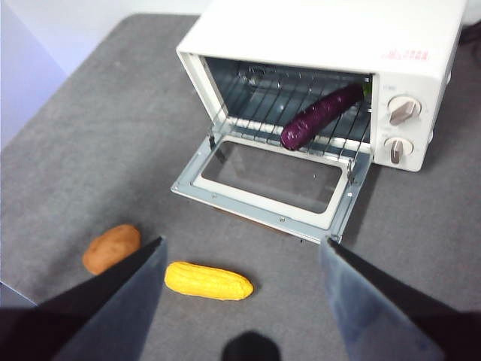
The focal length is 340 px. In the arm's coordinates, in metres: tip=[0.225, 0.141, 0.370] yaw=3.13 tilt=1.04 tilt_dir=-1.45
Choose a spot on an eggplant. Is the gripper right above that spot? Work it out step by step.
Eggplant: at (322, 116)
Spot straight below the gripper: below the image
Error right in the image ≈ 0.062 m
Error up in the image ≈ 0.297 m
Image right, in the arm's axes = (cos(yaw), sin(yaw)) = (cos(3.13), sin(3.13)) = (-1.000, 0.012)
Image up, in the arm's axes = (-sin(yaw), cos(yaw)) = (-0.012, -1.000)
Move = error right × image right + error up × image up = 0.062 × (-1.000, 0.012) + 0.297 × (-0.012, -1.000) = (-0.066, -0.296) m
Goal = tip + move = (0.225, 0.141) + (-0.066, -0.296) = (0.159, -0.155) m
Length of the move = √((-0.066)² + (-0.296)²) = 0.303 m
Lined up (within 0.02 m)? 0.303 ≥ 0.02, so no
